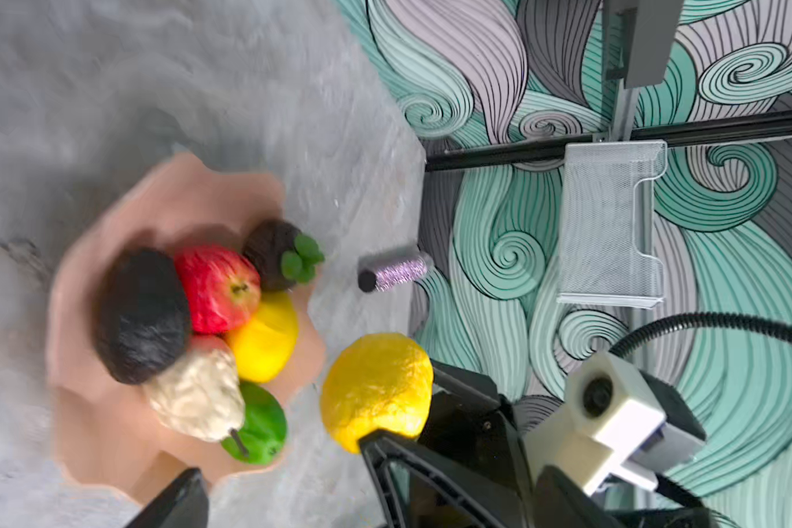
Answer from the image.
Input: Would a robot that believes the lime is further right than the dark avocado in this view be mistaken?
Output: No
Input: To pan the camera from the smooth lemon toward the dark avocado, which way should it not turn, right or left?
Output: Right
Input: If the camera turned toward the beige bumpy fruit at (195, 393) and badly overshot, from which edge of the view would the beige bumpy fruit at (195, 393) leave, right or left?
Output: Right
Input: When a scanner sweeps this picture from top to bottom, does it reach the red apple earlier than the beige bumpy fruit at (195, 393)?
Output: Yes
